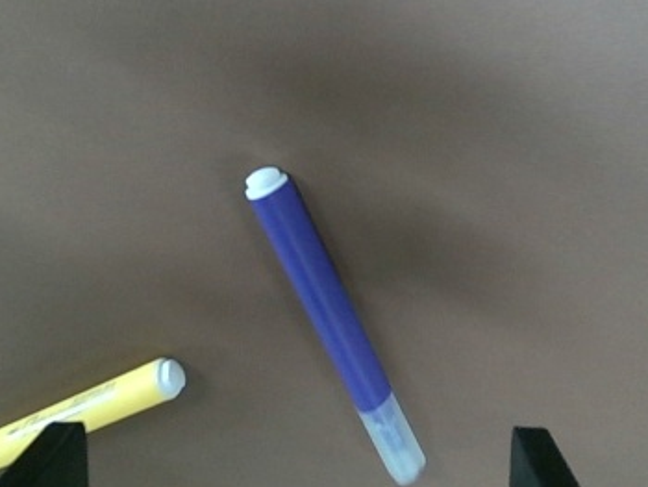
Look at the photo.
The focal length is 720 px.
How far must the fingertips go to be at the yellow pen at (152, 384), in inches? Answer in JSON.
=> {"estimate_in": 5.0}
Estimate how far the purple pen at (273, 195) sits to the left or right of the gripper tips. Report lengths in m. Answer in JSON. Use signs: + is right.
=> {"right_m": -0.014}
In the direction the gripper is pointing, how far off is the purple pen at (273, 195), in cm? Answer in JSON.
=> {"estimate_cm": 8.1}
